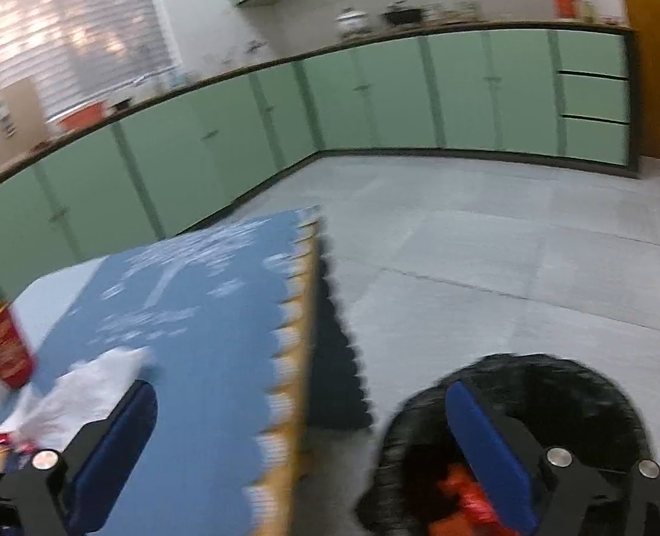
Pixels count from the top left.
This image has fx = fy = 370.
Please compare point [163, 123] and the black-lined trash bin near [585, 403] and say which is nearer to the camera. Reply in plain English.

Of the black-lined trash bin near [585, 403] and point [163, 123], the one nearer the lens is the black-lined trash bin near [585, 403].

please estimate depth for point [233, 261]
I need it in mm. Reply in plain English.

Point [233, 261] sits 403mm from the camera.

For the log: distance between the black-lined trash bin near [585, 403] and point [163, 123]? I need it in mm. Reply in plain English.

Taking depth into account, the black-lined trash bin near [585, 403] and point [163, 123] are 1978mm apart.

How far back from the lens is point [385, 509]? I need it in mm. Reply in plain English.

From the lens, point [385, 509] is about 322mm away.

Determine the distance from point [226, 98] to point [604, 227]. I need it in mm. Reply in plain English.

The Euclidean distance from point [226, 98] to point [604, 227] measures 2023mm.

